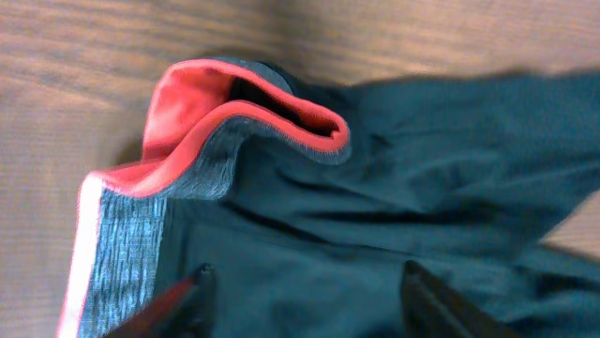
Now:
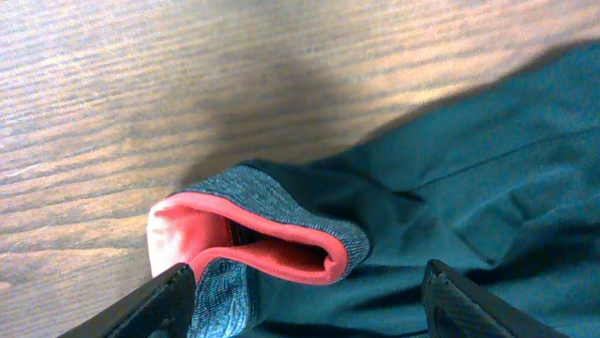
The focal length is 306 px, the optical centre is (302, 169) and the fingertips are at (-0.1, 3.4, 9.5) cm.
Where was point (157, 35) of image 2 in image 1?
out of view
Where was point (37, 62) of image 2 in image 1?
out of view
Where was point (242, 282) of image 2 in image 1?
[234, 153]
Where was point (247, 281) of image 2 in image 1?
[237, 155]
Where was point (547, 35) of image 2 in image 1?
[519, 56]
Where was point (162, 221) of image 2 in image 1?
[176, 82]
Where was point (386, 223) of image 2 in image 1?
[360, 152]
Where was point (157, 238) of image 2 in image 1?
[166, 97]
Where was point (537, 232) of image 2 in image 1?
[460, 198]
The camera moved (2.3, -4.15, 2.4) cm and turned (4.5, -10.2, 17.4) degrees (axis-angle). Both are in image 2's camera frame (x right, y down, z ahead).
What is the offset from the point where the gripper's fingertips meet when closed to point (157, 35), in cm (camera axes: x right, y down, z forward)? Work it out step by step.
In image 1: out of view, so can't triangulate
Estimated depth ≈ 20.5 cm
Right of the camera = (x - centre x) * depth / focal length = (157 - 302) * 20.5 / 306 = -9.7 cm
Down from the camera = (y - centre y) * depth / focal length = (35 - 169) * 20.5 / 306 = -9.0 cm
Offset = (right, down, depth) - fingertips = (-9.7, -9.0, 20.5) - (-0.1, 3.4, 9.5) = (-9.6, -12.4, 11.0) cm
Would closing now pinch that exact spot? no
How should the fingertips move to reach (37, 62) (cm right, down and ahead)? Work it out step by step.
In image 1: out of view, so can't triangulate
Estimated depth ≈ 20.4 cm
Right of the camera ≈ -18.0 cm
Down from the camera ≈ -7.2 cm
Offset = (right, down, depth) - fingertips = (-18.0, -7.2, 20.4) - (-0.1, 3.4, 9.5) = (-17.9, -10.6, 10.9) cm
Would closing now pinch that exact spot? no
